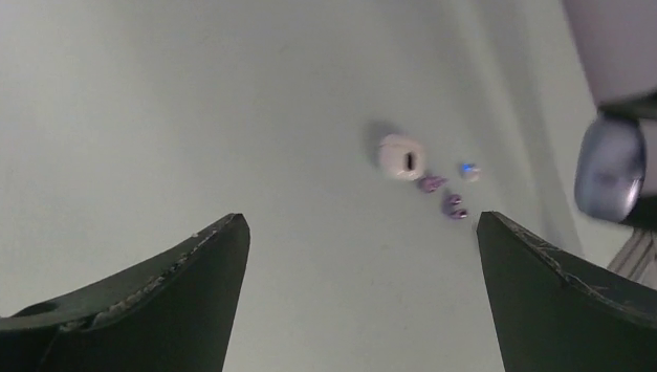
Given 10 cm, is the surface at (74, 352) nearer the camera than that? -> Yes.
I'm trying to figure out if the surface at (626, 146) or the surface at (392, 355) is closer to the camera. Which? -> The surface at (626, 146).
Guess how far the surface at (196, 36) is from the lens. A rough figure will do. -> 37 cm.
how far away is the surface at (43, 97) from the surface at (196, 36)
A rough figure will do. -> 12 cm.
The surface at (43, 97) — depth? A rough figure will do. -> 30 cm.
